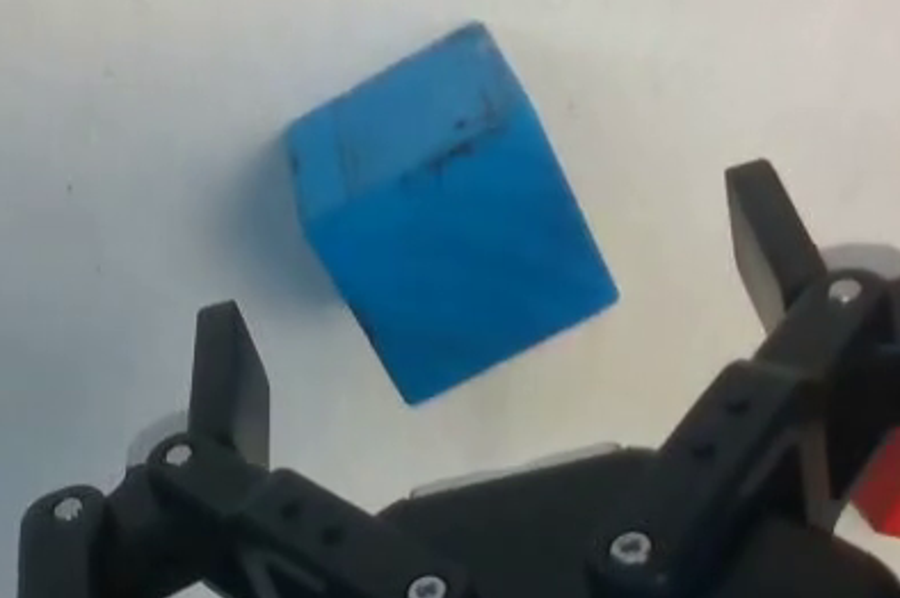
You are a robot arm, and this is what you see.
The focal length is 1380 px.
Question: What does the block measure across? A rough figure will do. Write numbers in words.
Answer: Two inches

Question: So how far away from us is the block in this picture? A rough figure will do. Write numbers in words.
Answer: Ten inches

